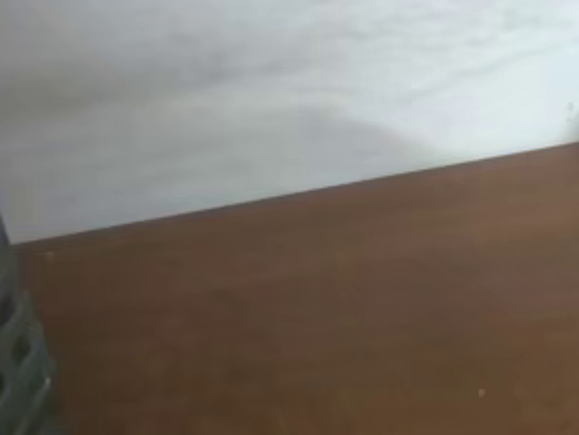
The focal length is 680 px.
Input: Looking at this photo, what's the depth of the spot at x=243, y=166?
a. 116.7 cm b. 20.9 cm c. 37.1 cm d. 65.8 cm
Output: d. 65.8 cm
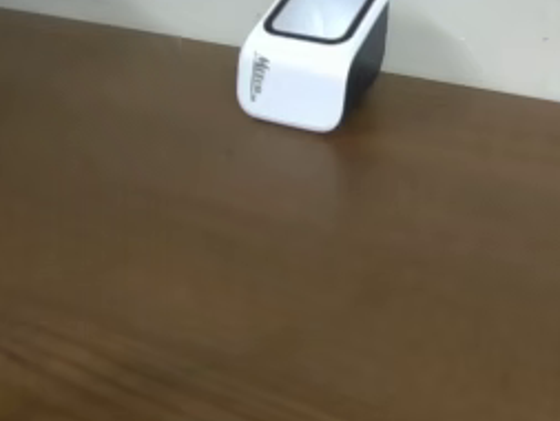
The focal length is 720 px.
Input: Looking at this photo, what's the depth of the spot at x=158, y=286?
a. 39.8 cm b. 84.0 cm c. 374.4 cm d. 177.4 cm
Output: a. 39.8 cm
